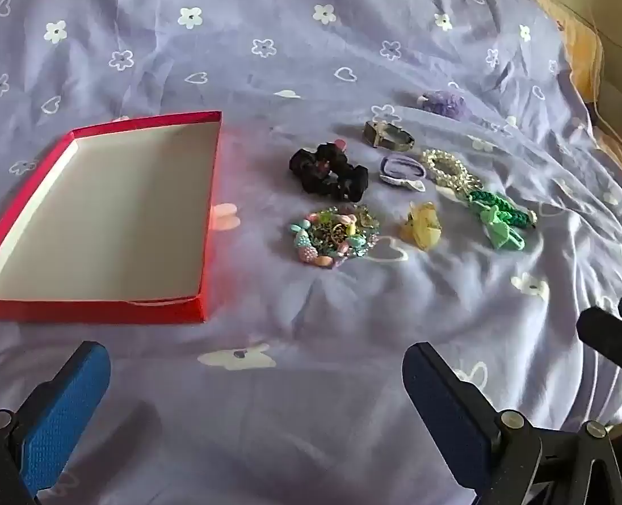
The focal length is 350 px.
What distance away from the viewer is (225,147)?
0.38m

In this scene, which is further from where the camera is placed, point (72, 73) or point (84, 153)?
point (72, 73)

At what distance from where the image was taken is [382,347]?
0.668 feet

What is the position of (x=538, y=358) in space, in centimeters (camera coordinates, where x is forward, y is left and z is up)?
(20.7, -16.8, -7.6)

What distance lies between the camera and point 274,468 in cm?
13.3

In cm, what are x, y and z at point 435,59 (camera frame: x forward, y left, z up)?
(59.1, -26.1, 37.6)

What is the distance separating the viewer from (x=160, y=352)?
0.657ft

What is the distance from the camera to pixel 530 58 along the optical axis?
0.61 metres

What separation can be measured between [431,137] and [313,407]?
0.39m

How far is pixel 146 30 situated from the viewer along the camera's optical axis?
1.465 ft

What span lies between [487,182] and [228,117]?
1.095 feet

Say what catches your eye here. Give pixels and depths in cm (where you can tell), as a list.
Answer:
- metal cuff [389,135]: 42.8 cm
- purple flower [443,101]: 47.8 cm
- bead bracelet [332,235]
- purple bed cover [273,439]: 13.8 cm
- purple hair tie [400,170]
- pearl bracelet [443,167]

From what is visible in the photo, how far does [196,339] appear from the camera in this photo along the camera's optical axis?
0.688ft

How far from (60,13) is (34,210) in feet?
1.27

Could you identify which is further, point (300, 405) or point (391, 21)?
point (391, 21)

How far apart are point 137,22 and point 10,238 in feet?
1.37

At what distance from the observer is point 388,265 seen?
26.5 cm

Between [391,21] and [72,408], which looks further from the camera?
[391,21]
